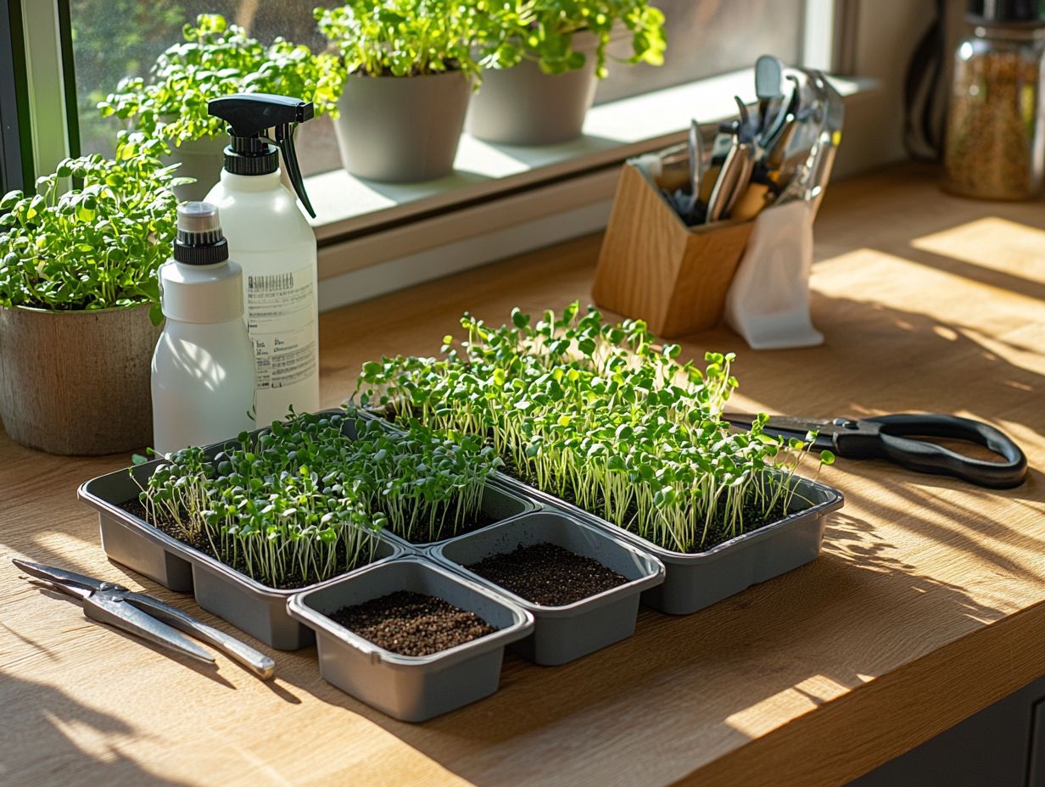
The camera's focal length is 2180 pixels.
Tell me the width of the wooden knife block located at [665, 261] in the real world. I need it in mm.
Maybe 129 mm.
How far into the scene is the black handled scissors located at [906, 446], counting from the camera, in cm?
The black handled scissors located at [906, 446] sits about 155.9 cm away.
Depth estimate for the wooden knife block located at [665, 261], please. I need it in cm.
Approximately 181.0 cm.
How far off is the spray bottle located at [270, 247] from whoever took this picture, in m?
About 1.499 m.
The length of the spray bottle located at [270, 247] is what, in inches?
Probably 8.8 in.
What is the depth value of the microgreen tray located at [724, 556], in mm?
Approximately 1358 mm.
